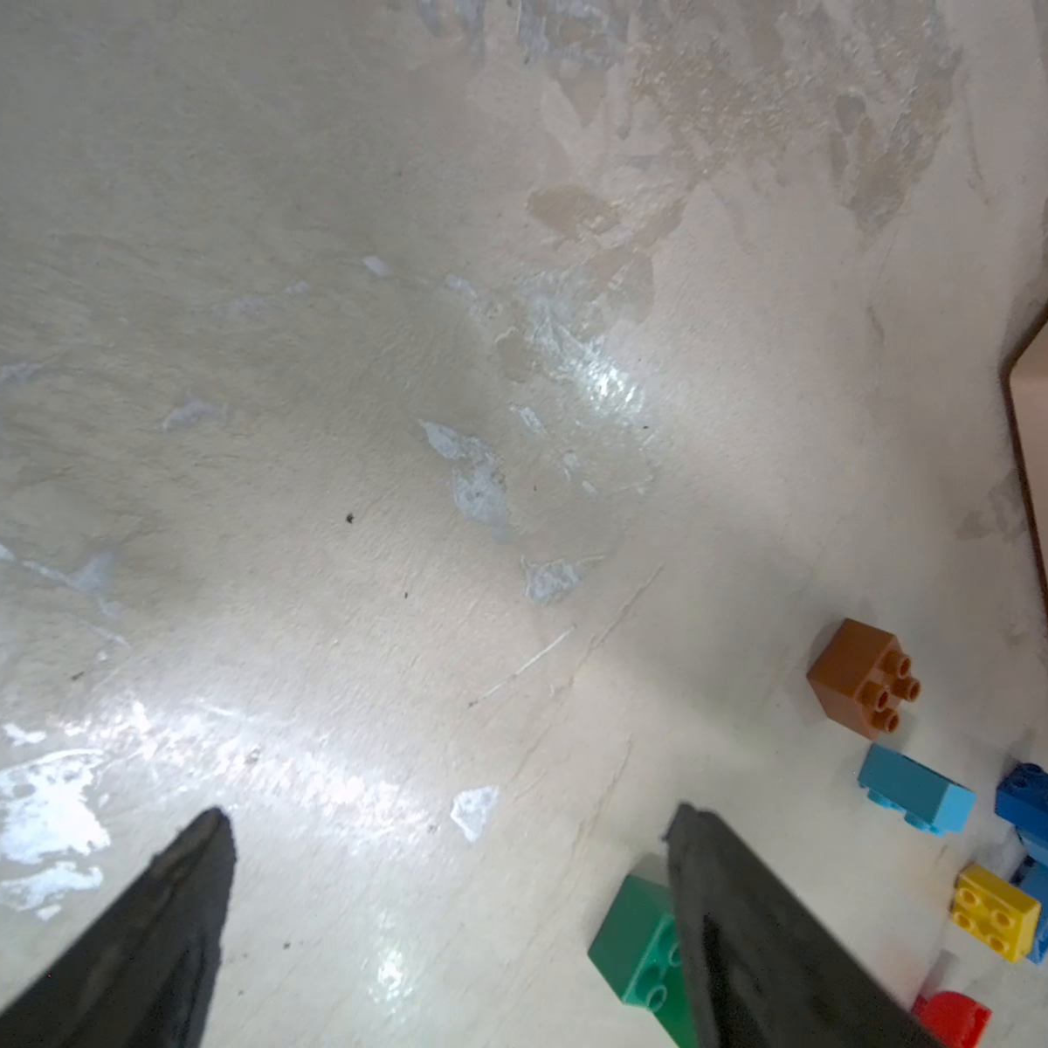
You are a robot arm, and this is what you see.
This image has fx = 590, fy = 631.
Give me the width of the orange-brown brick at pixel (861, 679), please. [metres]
0.035
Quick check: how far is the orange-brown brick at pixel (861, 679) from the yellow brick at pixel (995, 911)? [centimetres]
23.6
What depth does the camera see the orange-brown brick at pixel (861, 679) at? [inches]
8.9
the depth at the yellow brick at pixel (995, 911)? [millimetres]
331
